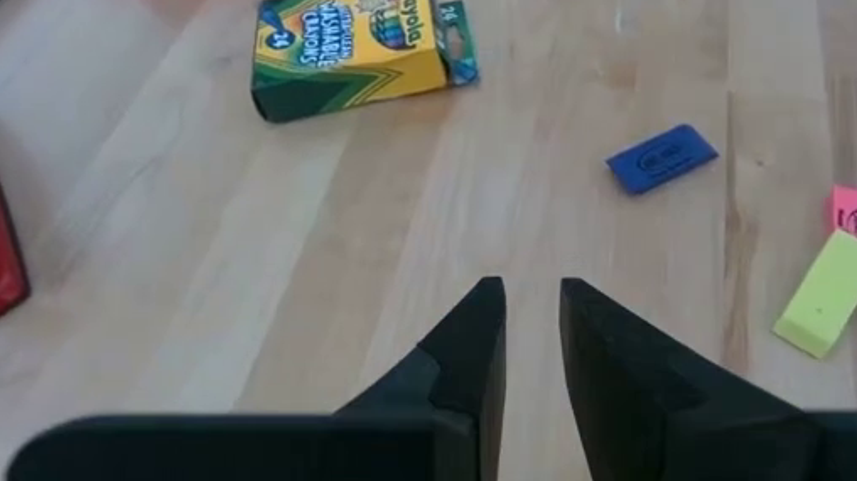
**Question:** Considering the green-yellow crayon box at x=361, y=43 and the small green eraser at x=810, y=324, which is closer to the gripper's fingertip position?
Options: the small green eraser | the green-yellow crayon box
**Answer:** the small green eraser

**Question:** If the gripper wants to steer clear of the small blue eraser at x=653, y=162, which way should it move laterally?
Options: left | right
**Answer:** left

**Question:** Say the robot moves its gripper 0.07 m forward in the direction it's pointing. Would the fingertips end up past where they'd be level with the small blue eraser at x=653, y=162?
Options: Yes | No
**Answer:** No

